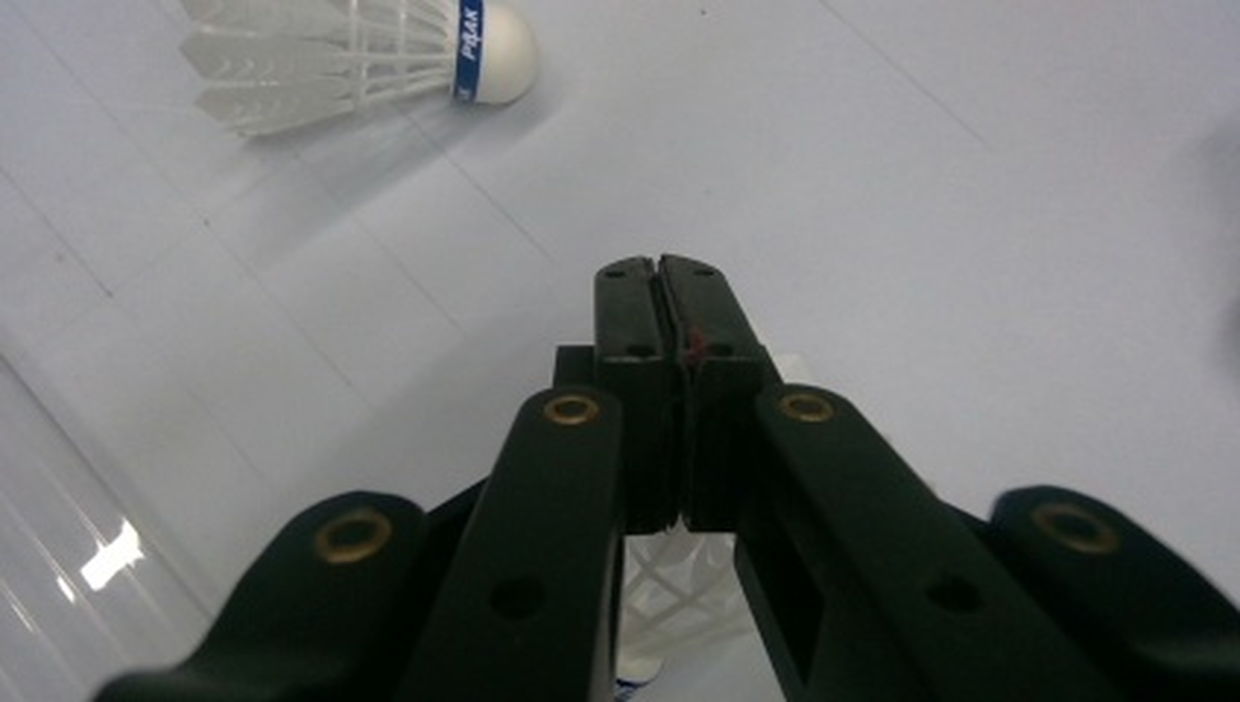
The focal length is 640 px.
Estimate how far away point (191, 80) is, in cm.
18.1
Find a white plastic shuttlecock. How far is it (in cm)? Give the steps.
Position in the image: (302, 59)
Opposite edges: (194, 67), (536, 67)
Span in the image = 536 - 194 = 342 px
True span ≈ 8.0 cm
Distance = focal length × true span / span in the image = 640 × 8.0 / 342 = 15.0 cm
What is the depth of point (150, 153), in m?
0.18
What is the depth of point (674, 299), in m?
0.10
